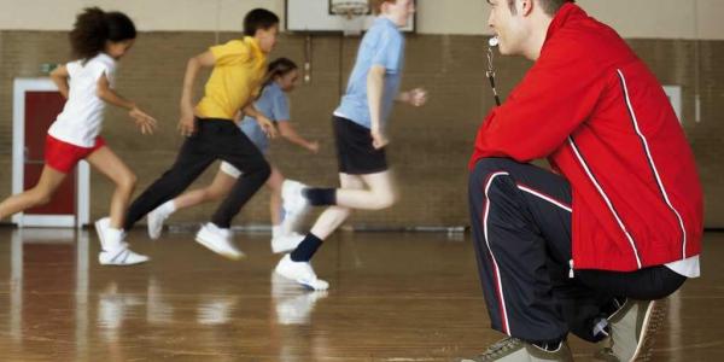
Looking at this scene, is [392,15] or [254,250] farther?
[254,250]

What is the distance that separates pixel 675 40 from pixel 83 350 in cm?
904

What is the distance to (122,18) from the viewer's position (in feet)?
18.8

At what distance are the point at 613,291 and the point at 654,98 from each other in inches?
19.2

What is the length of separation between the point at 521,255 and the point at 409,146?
8.22m

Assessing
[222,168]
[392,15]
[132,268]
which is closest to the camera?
[392,15]

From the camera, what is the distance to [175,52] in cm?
1046

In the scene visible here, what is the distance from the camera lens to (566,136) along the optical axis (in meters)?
2.33

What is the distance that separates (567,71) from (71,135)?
392 centimetres

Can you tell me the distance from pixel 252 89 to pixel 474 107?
4818mm

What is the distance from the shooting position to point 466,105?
10586 mm

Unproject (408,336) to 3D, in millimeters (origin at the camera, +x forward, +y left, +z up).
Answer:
(3328, -156, -521)

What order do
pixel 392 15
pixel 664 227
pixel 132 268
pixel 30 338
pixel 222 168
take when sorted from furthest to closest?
pixel 222 168 > pixel 132 268 > pixel 392 15 > pixel 30 338 > pixel 664 227

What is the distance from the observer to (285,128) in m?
7.23

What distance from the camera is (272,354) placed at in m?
2.98

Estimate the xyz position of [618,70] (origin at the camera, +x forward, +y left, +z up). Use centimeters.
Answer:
(232, -60, 26)

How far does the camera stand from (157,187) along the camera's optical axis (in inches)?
232

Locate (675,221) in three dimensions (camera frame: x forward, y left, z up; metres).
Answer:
(2.30, -0.73, -0.09)

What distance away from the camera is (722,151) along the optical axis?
423 inches

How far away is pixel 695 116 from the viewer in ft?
35.2

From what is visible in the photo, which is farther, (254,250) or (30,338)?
(254,250)

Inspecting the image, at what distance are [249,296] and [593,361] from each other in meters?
1.97

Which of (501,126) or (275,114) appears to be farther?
(275,114)
